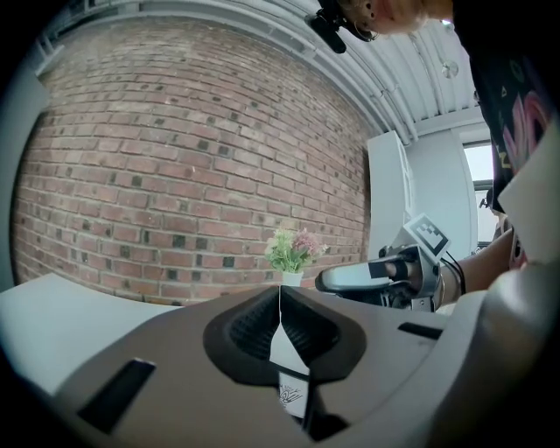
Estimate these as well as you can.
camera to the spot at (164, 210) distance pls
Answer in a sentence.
The camera is separated from the spot at (164, 210) by 36.2 centimetres.
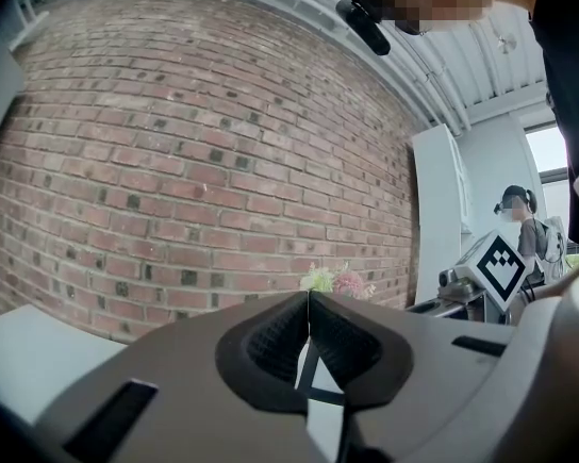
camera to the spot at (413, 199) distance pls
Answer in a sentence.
The camera is separated from the spot at (413, 199) by 95.4 centimetres.
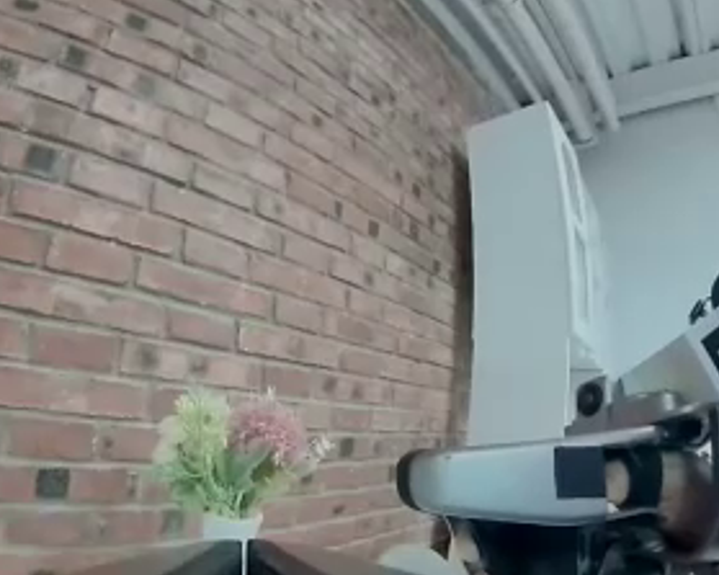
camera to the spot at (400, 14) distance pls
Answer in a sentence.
The camera is separated from the spot at (400, 14) by 133.8 centimetres.
